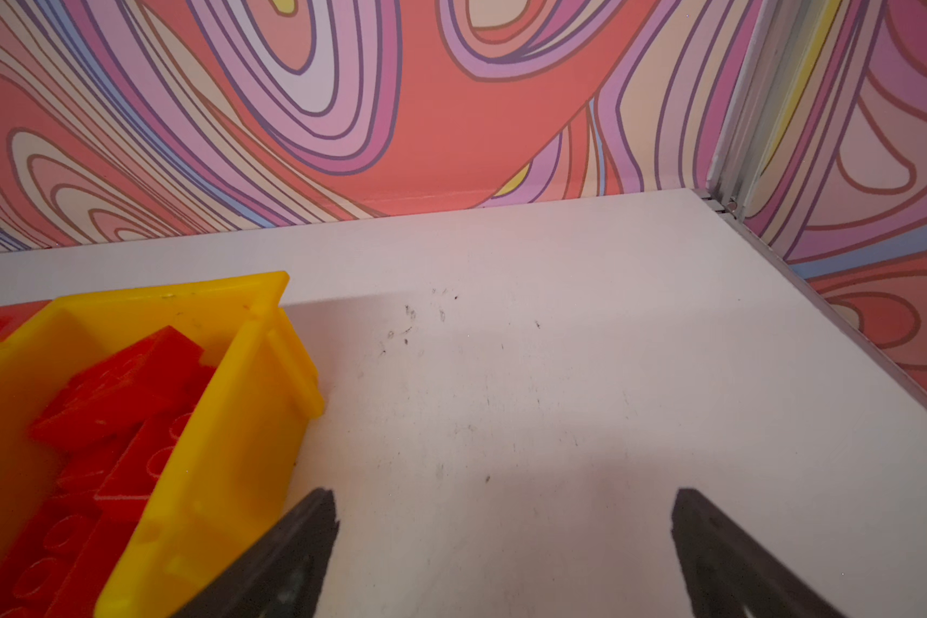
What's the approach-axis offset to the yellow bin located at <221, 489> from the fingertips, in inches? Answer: 1.2in
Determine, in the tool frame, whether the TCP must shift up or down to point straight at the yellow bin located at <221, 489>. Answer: down
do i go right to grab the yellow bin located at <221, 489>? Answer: no
